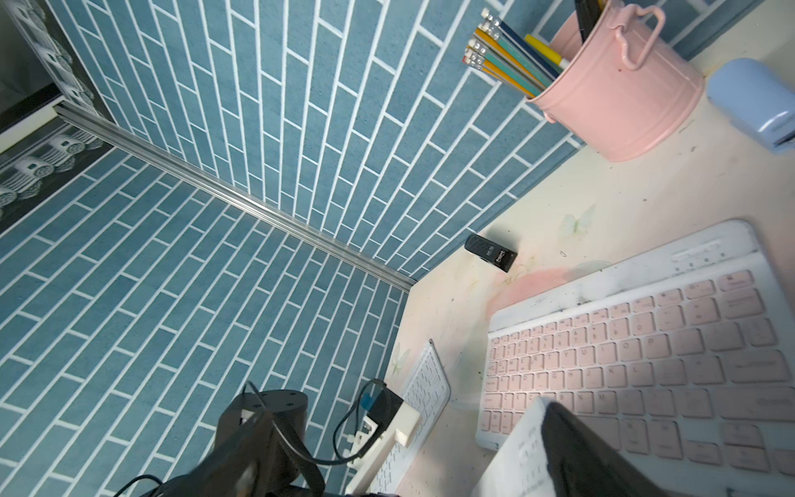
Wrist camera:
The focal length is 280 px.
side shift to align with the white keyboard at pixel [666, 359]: right by 17.3 cm
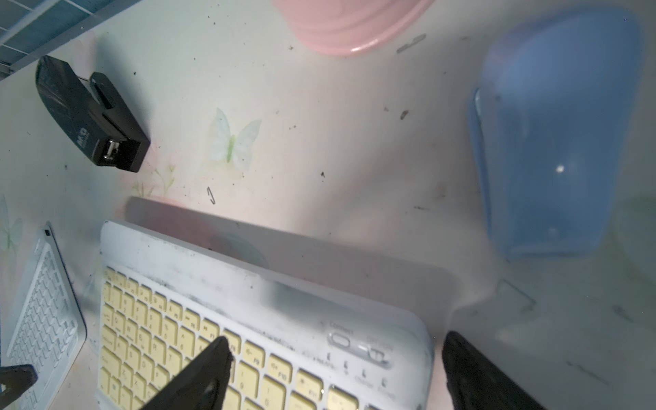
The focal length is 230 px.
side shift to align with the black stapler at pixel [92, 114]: left by 17.6 cm
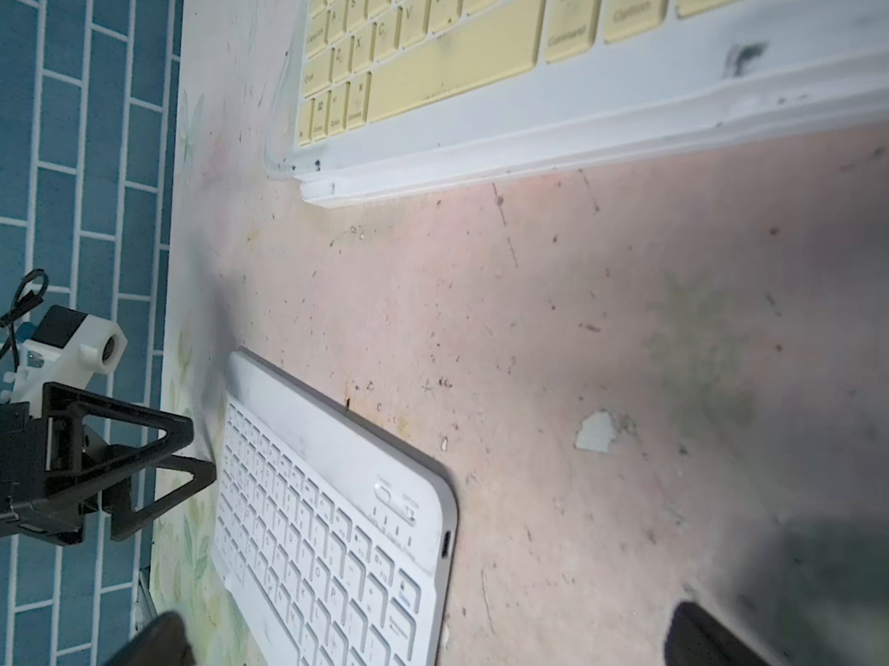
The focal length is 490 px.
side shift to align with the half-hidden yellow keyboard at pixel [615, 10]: right by 4.3 cm
